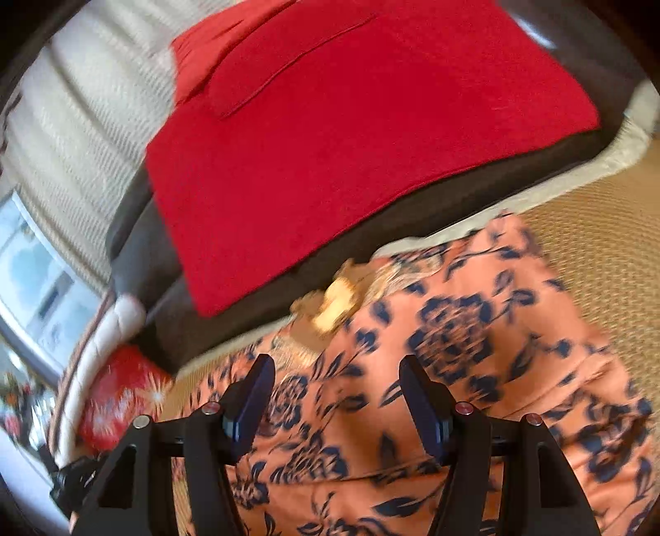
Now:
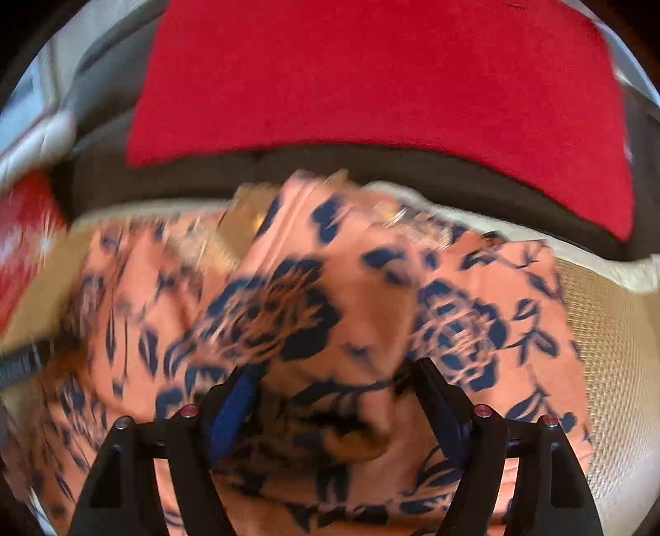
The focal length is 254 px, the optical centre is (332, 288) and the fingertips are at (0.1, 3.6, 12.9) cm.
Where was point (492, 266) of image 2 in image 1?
[468, 263]
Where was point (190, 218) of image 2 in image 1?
[270, 337]
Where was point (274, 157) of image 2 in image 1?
[306, 268]
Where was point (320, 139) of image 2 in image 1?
[331, 237]
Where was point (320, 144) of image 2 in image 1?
[333, 239]
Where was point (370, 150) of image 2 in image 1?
[370, 222]
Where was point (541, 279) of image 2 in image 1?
[509, 247]
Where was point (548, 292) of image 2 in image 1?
[518, 254]
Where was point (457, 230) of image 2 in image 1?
[443, 250]
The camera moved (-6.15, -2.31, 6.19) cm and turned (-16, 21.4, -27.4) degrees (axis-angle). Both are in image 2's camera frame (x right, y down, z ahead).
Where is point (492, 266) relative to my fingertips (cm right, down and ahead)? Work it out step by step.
In image 1: (468, 263)
Lens distortion: large, but it has little effect on this depth
Without the rotation = (468, 263) rotated by (16, -21.4, 27.4) degrees = (380, 237)
Disparity in x = 380 - 492 = -112 px
Pixels from centre = 380 - 332 = 48 px
Depth = (focal length * move right - pixels from centre * move ahead) / disparity = (254 * (-6.15) - 48 * 6.19) / (-112) = (-1562.1 - 297.12) / (-112) = -1859.22 / (-112) = 16.6 cm
Right of the camera: about 12.2 cm
Down from the camera: about -1.7 cm
From the fingertips = (right, down, depth) - fingertips = (12.2, -1.7, 16.6) - (0.1, 3.6, 12.9) = (12.1, -5.3, 3.7) cm
Is that point where the fingertips would close? no
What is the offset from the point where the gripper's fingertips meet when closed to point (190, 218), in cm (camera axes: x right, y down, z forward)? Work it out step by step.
In image 1: (270, 337)
Lens distortion: too large to triangulate
Estimated depth: about 23.1 cm
Right of the camera: about -15.0 cm
Down from the camera: about -7.4 cm
From the fingertips = (right, down, depth) - fingertips = (-15.0, -7.4, 23.1) - (0.1, 3.6, 12.9) = (-15.1, -11.0, 10.2) cm
Is that point where the fingertips would close? no
